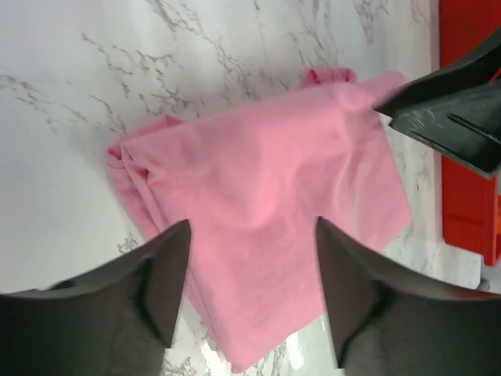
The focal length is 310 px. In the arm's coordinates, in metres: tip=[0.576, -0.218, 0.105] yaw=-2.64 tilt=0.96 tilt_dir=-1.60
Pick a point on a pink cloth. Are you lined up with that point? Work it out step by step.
Pink cloth: at (253, 171)
Spot straight below the gripper: (199, 211)
Offset right in the image ~ 0.037 m
Offset up in the image ~ 0.024 m
Image right, in the arm's axes = (cos(yaw), sin(yaw)) = (cos(-2.64), sin(-2.64)) = (-0.877, -0.481)
Image up, in the arm's axes = (-sin(yaw), cos(yaw)) = (0.481, -0.877)
Move = offset right * image right + offset up * image up = 0.037 * (-0.877, -0.481) + 0.024 * (0.481, -0.877) = (-0.021, -0.039) m
New position = tip + move = (0.576, -0.218) + (-0.021, -0.039) = (0.555, -0.257) m
Distance to move = sqrt((-0.021)**2 + (-0.039)**2) = 0.044 m
Lined up (within 0.02 m)? 0.044 >= 0.02, so no
